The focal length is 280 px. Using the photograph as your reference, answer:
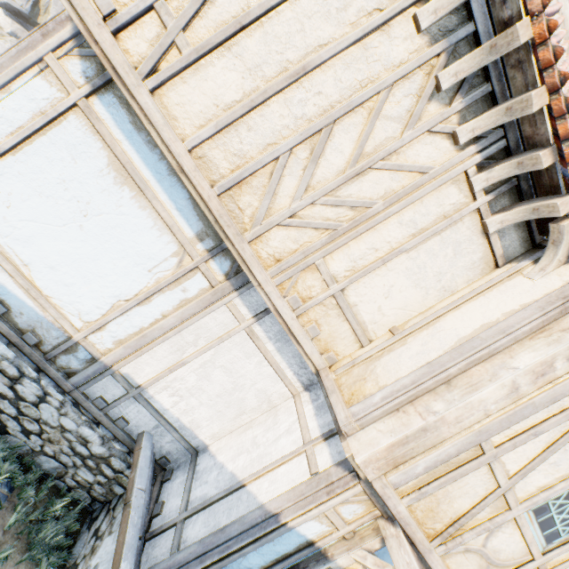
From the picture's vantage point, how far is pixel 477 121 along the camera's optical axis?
2.67 meters

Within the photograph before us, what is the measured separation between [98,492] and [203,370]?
2392mm

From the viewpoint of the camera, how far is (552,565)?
3.22 metres

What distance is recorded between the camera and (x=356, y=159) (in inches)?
108

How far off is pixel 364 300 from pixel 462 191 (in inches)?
59.9

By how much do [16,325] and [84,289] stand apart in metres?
0.97

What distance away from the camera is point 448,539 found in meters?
2.86

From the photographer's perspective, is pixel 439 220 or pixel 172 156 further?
pixel 439 220

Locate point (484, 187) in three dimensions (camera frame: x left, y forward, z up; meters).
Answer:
(-2.05, 2.92, 1.00)

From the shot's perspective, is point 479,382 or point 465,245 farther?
point 465,245

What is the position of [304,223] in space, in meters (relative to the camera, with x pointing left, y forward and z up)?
(-0.20, 2.87, 0.61)

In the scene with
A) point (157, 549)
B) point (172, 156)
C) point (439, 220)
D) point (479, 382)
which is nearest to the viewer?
point (479, 382)

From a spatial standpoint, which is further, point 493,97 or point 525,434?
point 493,97

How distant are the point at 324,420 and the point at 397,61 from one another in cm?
387

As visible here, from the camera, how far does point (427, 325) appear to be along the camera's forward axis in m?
3.13

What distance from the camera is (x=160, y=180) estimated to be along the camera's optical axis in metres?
3.16

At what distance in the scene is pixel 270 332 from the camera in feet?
12.7

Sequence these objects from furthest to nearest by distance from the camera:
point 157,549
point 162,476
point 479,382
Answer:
point 162,476 → point 157,549 → point 479,382

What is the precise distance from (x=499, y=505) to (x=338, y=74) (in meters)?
4.36

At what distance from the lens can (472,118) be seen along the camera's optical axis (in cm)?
274

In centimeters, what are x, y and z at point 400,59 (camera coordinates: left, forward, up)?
(-104, 256, 203)

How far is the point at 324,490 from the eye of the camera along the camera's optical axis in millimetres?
2842

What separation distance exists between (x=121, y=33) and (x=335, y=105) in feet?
6.04
